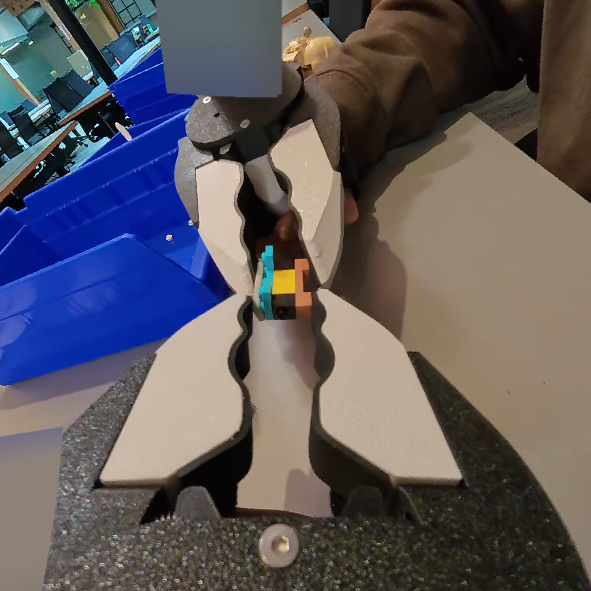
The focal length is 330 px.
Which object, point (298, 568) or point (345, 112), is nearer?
point (298, 568)

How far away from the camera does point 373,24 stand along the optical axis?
313mm

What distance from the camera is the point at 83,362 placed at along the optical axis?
0.304 metres

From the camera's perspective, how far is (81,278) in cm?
21.1

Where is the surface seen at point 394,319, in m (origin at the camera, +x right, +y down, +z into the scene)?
(0.061, 0.017, 0.208)

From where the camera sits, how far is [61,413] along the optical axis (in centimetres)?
26.9

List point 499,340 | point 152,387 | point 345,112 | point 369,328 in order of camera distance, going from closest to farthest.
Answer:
point 152,387
point 369,328
point 499,340
point 345,112

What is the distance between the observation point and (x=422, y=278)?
0.727ft

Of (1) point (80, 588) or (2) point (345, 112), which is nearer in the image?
(1) point (80, 588)

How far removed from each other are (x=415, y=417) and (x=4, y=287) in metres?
0.265

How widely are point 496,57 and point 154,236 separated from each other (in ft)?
1.291

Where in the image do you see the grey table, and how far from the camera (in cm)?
(485, 266), 20.9 cm

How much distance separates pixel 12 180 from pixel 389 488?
264.8 cm

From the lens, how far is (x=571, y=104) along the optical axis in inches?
8.45

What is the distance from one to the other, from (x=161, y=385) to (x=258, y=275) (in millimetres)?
77

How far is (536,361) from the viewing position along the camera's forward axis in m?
0.162

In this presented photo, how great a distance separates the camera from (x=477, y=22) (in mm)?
296

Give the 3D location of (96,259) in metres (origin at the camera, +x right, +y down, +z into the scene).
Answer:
(-0.122, -0.020, 0.199)
